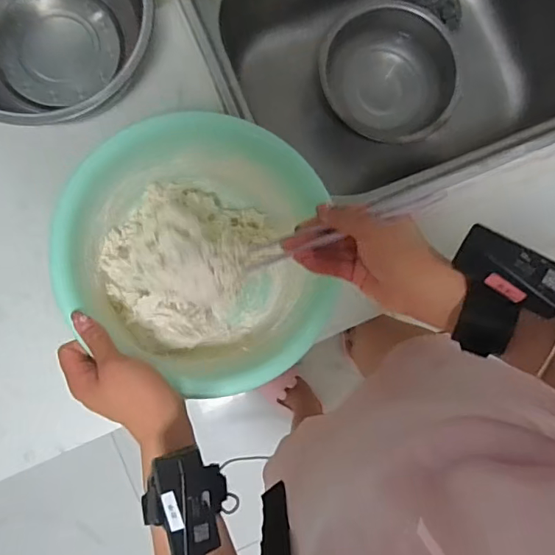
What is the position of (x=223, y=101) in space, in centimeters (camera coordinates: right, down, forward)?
(-6.2, -20.3, 57.5)

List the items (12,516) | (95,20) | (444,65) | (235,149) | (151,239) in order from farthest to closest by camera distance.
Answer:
(12,516) > (444,65) > (95,20) > (235,149) > (151,239)

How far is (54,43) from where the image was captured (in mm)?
558

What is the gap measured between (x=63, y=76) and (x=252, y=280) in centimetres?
31.2

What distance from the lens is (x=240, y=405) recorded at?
127.3 cm

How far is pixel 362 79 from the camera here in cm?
76.4

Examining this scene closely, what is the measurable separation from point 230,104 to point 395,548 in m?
0.476

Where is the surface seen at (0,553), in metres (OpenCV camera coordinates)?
(-0.852, 0.848, 1.534)

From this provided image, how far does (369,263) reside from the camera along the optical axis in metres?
0.381

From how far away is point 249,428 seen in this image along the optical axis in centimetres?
126.2

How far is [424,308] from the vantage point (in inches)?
14.37

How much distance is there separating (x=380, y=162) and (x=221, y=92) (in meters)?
0.342

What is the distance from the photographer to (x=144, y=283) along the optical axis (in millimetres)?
451

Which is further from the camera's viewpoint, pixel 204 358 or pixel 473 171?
pixel 473 171

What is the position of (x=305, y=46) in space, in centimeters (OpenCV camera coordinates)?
(4.4, -36.1, 77.8)

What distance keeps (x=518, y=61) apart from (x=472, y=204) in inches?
15.56

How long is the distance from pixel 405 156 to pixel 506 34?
24.7cm

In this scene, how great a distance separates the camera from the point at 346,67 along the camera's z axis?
75.5 cm

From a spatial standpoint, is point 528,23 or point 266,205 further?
point 528,23

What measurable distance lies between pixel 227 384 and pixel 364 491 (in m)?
0.145

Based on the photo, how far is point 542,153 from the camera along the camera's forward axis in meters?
0.599

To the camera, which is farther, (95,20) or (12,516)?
(12,516)

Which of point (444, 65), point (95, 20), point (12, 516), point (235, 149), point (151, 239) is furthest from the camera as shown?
point (12, 516)
